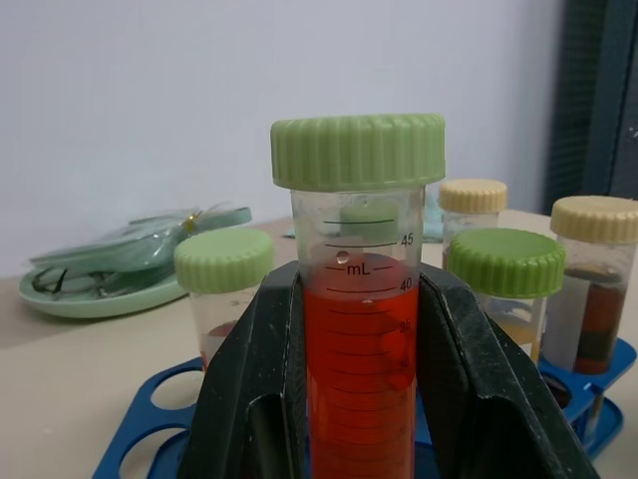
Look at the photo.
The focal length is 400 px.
A string stretched from the point at (260, 261) to the point at (304, 140) would measure 7.9 cm.
Going straight from the red tube near (357, 330) to the point at (347, 357) covers 0.7 cm.
Between the point at (140, 310) and the red tube near (357, 330), the more distant from the lens is the point at (140, 310).
The distance from the point at (140, 310) to the point at (549, 256) is 33.4 cm.
The image puts the point at (304, 140) at a depth of 6.8 cm.
The point at (419, 214) sits 7.7 cm from the camera.
From the point at (372, 361) to the point at (419, 214) it is 3.2 cm.
